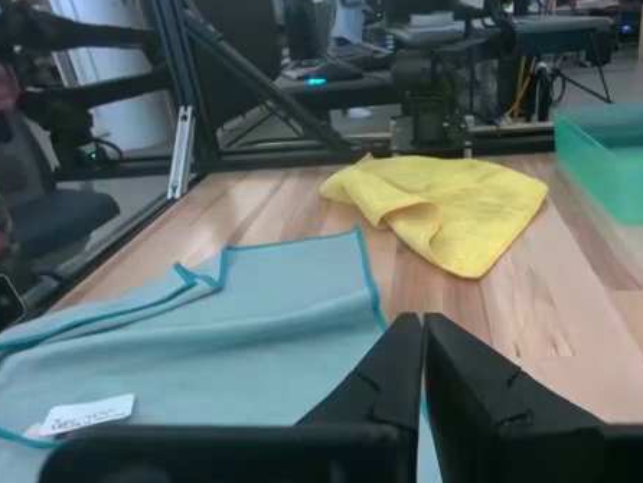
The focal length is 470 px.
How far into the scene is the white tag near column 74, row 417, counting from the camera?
roughly 0.304 metres

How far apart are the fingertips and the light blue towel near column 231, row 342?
roughly 0.286 metres

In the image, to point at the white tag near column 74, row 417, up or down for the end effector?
down

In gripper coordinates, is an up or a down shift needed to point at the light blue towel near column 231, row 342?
down

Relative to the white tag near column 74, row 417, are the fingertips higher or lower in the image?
higher

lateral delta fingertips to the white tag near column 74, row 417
left: 0.208 metres

